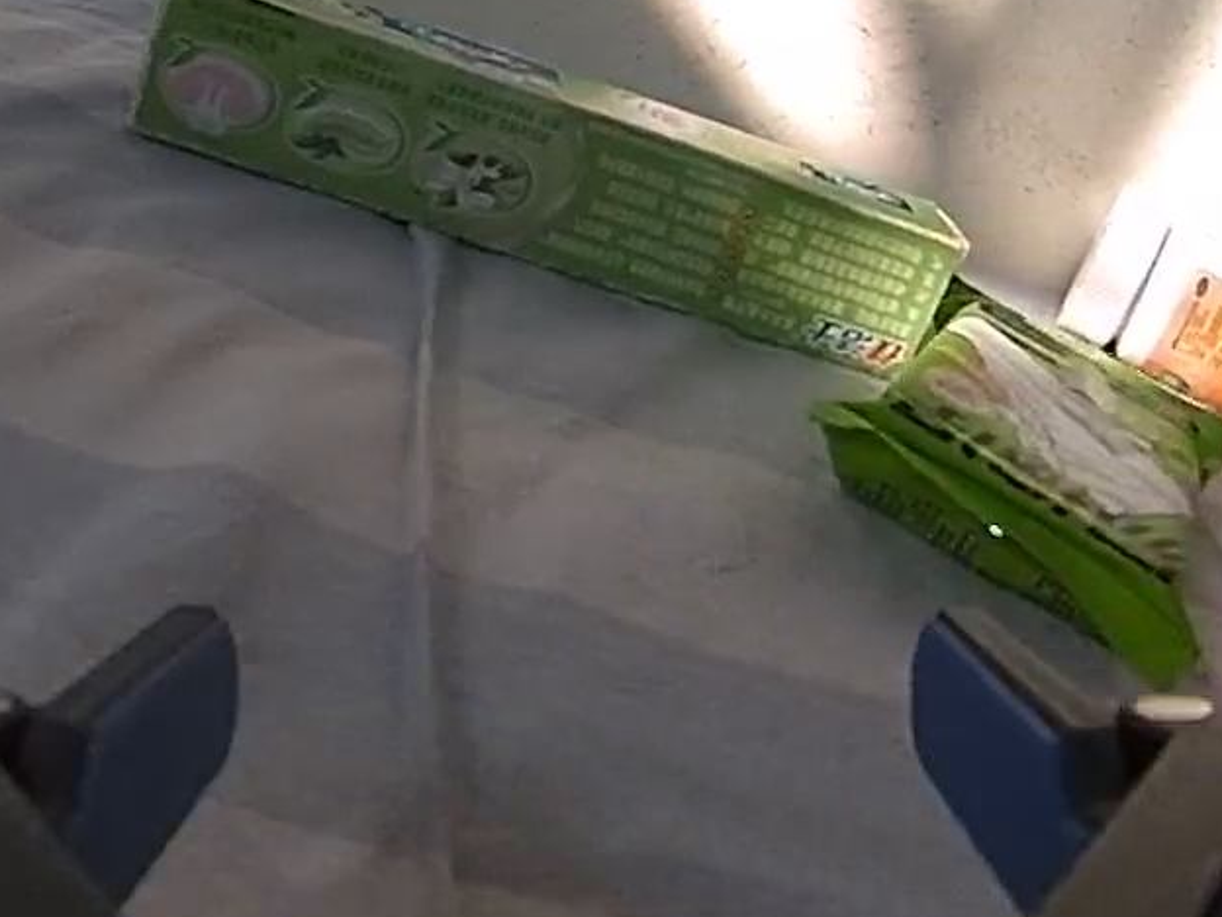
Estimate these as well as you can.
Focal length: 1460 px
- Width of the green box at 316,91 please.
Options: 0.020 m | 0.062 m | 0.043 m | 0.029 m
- 0.043 m
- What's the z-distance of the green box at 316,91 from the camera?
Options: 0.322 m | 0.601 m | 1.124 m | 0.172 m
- 0.322 m
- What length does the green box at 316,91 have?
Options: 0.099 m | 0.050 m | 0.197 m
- 0.197 m
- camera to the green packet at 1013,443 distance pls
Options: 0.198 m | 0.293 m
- 0.293 m
